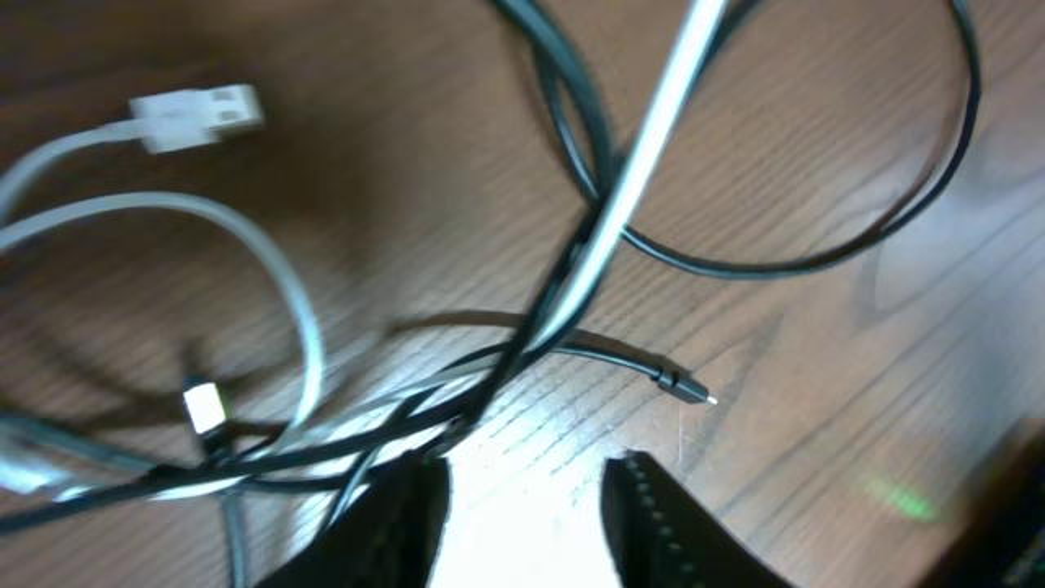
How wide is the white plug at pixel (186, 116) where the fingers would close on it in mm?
14 mm
